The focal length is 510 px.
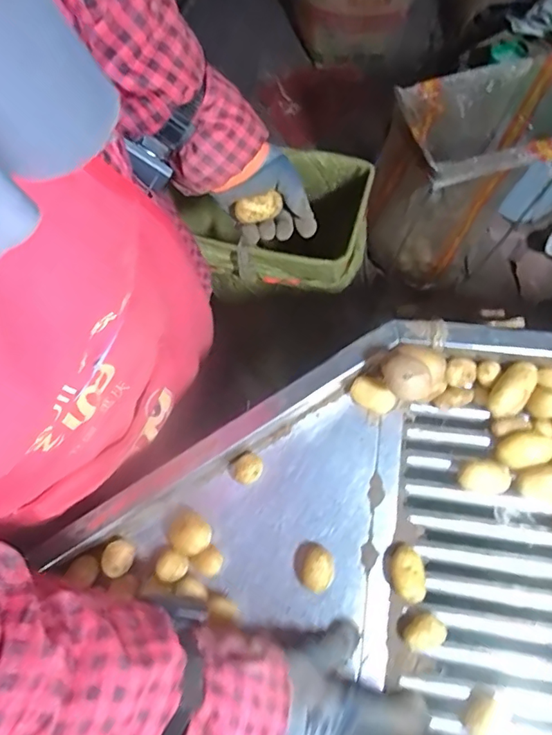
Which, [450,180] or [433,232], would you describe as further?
[433,232]

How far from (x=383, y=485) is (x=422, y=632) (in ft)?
0.47

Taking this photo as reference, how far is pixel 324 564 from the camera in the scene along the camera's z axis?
1.692 ft

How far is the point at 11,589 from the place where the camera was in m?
0.32

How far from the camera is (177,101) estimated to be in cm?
44.9

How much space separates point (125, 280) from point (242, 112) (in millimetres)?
258

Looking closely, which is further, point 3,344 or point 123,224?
point 123,224

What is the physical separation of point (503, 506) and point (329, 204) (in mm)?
618

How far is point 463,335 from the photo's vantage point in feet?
1.78

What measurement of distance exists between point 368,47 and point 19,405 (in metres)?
1.79

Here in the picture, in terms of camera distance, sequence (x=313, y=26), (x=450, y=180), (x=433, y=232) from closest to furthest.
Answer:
1. (x=450, y=180)
2. (x=433, y=232)
3. (x=313, y=26)

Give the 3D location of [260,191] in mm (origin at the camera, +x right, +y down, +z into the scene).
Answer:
(-18, -196, 565)

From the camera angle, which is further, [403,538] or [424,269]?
[424,269]

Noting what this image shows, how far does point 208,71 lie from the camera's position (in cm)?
48.4

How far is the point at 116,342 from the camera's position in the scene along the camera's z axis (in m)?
0.39

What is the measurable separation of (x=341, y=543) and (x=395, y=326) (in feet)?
0.79

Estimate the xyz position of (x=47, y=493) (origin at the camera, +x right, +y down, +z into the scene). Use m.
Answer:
(-0.216, 0.119, 0.481)

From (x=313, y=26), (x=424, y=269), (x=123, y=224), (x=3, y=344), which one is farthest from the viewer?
(x=313, y=26)

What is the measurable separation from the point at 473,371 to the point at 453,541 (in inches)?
7.27

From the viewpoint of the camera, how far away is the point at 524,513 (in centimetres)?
53.7

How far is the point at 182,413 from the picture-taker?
4.444 ft

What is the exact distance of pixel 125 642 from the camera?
1.139 ft

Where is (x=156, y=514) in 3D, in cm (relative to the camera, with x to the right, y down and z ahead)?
(-13.4, 16.5, 57.1)
